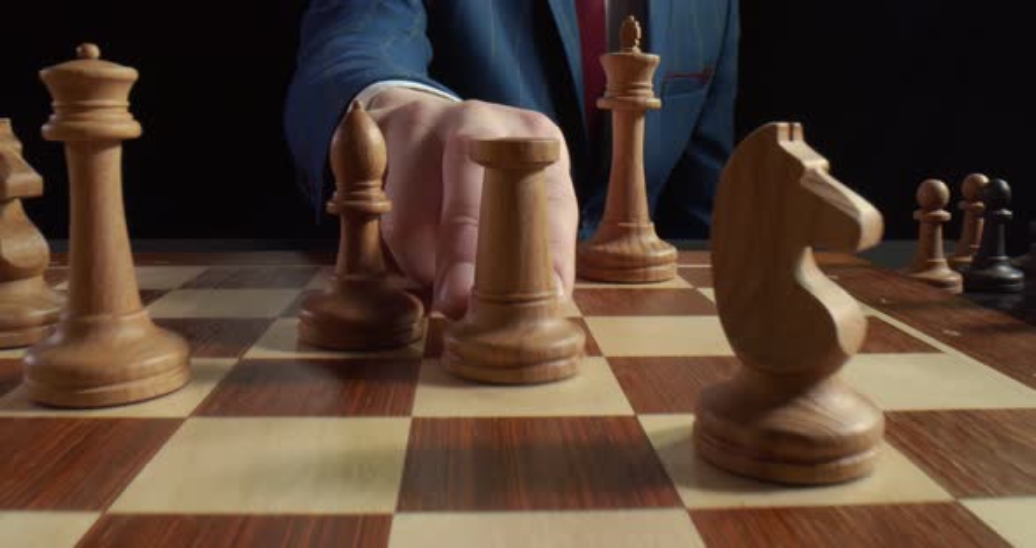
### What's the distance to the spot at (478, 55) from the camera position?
About 869 mm.

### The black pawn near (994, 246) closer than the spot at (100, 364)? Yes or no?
No.

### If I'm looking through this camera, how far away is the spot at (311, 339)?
About 490 mm.

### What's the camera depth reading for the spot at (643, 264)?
About 594 mm.

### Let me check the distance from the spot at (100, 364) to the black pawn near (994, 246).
About 390 mm.

